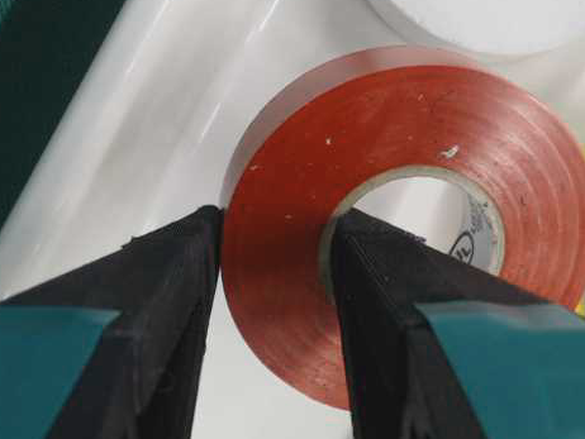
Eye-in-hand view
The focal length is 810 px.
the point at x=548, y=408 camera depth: 74 mm
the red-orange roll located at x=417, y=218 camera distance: 216 mm
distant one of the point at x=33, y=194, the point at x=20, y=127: the point at x=20, y=127
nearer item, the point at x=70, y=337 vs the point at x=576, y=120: the point at x=70, y=337
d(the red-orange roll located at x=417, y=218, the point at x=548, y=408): 143 mm
